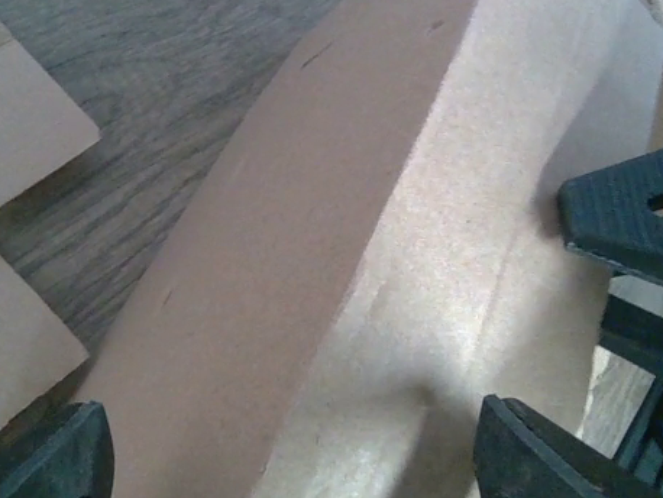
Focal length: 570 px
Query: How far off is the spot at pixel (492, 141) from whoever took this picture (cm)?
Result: Roughly 11.9 cm.
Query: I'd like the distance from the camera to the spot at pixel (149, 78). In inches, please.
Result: 10.4 in from the camera.
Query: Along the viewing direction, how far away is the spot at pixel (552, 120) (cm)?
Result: Roughly 13.1 cm.
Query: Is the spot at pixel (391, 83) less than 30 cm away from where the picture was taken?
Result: Yep.
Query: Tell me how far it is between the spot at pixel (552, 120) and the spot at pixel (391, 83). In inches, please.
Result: ~1.5 in
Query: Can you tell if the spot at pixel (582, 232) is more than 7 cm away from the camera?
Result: Yep.
